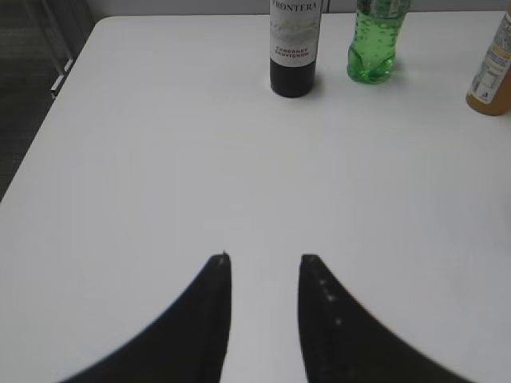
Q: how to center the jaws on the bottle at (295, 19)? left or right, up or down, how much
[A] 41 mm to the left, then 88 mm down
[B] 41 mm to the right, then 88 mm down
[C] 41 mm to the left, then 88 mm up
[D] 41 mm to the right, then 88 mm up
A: D
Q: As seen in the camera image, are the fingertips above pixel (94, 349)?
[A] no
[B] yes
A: B
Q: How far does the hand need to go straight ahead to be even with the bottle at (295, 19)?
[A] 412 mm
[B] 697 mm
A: A
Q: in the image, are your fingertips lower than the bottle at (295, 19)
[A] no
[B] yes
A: B
